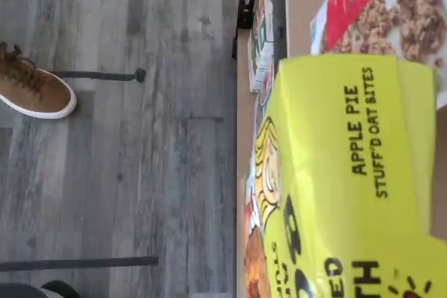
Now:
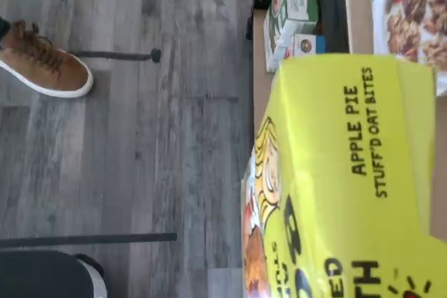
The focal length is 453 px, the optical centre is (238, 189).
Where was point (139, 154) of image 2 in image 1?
[121, 176]
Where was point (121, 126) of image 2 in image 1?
[103, 147]
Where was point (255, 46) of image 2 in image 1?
[239, 66]
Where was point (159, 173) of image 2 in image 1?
[142, 195]
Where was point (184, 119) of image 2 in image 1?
[168, 139]
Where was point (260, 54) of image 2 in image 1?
[244, 74]
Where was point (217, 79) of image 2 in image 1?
[202, 99]
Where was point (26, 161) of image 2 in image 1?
[7, 183]
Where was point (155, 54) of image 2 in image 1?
[139, 74]
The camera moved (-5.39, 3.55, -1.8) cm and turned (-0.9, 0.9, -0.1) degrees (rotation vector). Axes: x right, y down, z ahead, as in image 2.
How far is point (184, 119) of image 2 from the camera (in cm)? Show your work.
Same point in image 1: (168, 139)
Lens distortion: small
Corrected for the turn = (168, 139) rotated by (0.9, -0.9, 0.1) degrees = (161, 132)
Parallax in x = 161 - 184 = -23 px
Pixels from centre = 161 - 238 = -77 px
Depth = (focal length * move right - pixels from centre * move ahead) / parallax = (453 * (-5.39) - (-77) * (-1.8)) / (-23) = (-2441.67 - 138.6) / (-23) = -2580.27 / (-23) = 112.2 cm
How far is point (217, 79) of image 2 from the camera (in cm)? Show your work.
Same point in image 1: (202, 99)
Lens distortion: small
Corrected for the turn = (202, 99) rotated by (0.9, -0.9, 0.1) degrees = (195, 91)
Parallax in x = 195 - 217 = -22 px
Pixels from centre = 195 - 238 = -43 px
Depth = (focal length * move right - pixels from centre * move ahead) / parallax = (453 * (-5.39) - (-43) * (-1.8)) / (-22) = (-2441.67 - 77.4) / (-22) = -2519.07 / (-22) = 114.5 cm
